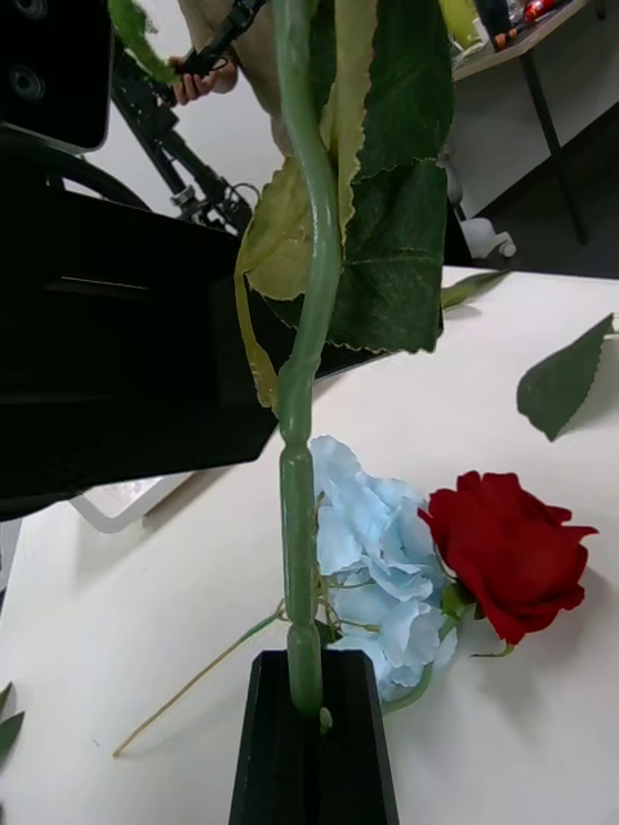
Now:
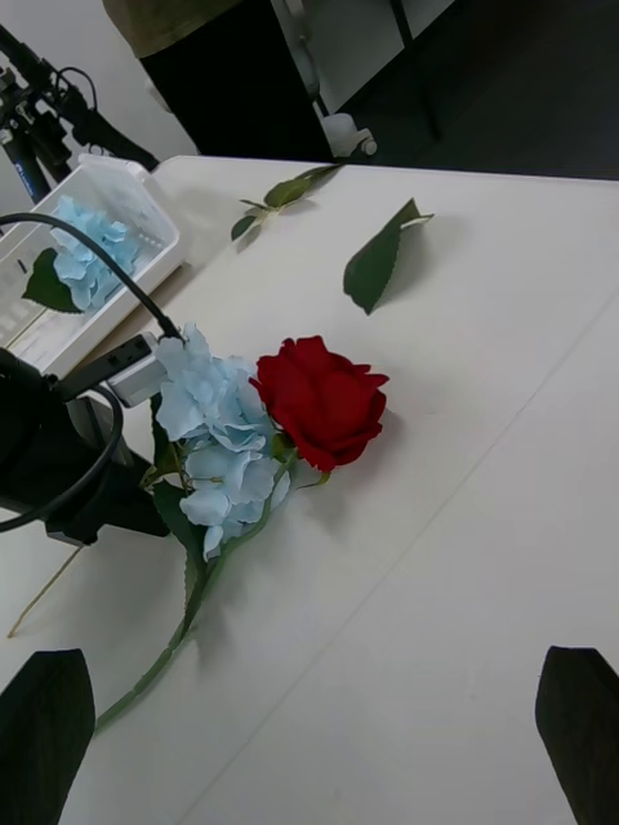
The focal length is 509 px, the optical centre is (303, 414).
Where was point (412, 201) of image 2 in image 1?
[610, 316]
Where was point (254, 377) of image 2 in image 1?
[424, 508]
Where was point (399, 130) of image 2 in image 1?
[541, 234]
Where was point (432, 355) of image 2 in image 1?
out of view
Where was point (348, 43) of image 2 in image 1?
[491, 155]
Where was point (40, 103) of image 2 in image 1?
[212, 213]
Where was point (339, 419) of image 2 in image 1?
[534, 578]
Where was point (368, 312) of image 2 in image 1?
[551, 438]
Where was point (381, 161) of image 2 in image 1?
[521, 264]
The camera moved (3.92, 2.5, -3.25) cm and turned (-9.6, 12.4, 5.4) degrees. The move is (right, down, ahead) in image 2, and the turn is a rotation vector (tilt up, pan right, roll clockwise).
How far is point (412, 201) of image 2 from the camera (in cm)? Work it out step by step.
Match in image 1: (610, 316)
Lens distortion: small
With the camera's turn undone = (610, 316) rotated by (9.6, -12.4, -5.4) degrees = (473, 215)
Disparity in x = 473 - 412 = 61 px
Pixels from centre = 473 - 303 = 170 px
Depth = (focal length · move right - pixels from centre · move ahead) / disparity = (509 · 3.92 - 170 · (-3.25)) / 61 = (1995.28 - (-552.5)) / 61 = 2547.78 / 61 = 41.8 cm
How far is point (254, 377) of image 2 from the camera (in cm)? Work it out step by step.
Match in image 1: (424, 508)
Lens distortion: small
With the camera's turn undone = (424, 508) rotated by (9.6, -12.4, -5.4) degrees = (315, 414)
Disparity in x = 315 - 254 = 61 px
Pixels from centre = 315 - 303 = 12 px
Depth = (focal length · move right - pixels from centre · move ahead) / disparity = (509 · 3.92 - 12 · (-3.25)) / 61 = (1995.28 - (-39)) / 61 = 2034.28 / 61 = 33.3 cm
